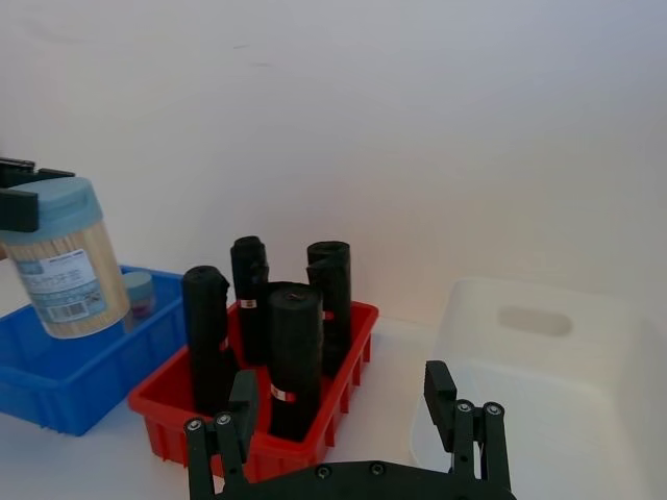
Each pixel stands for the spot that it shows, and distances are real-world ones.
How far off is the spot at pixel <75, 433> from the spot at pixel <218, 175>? Around 0.386 meters
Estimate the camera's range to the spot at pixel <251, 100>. Around 0.573 meters
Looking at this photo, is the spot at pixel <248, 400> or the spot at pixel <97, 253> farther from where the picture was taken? The spot at pixel <97, 253>
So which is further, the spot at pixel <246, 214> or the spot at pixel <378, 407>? The spot at pixel <246, 214>
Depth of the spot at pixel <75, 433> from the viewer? Around 0.405 meters
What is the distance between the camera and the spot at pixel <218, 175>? Around 0.635 meters
